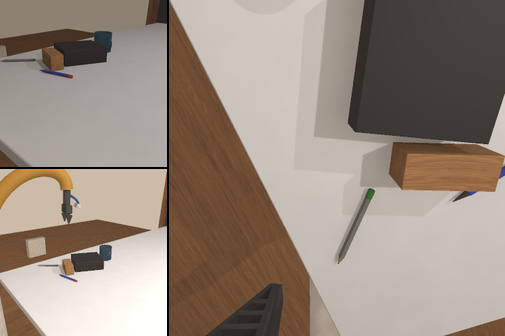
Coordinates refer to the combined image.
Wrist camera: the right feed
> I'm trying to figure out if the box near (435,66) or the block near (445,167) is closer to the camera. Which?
box
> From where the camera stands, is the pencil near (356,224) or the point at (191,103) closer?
pencil near (356,224)
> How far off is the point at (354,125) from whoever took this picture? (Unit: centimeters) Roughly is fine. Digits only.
29
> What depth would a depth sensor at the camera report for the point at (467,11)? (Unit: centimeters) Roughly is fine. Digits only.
25
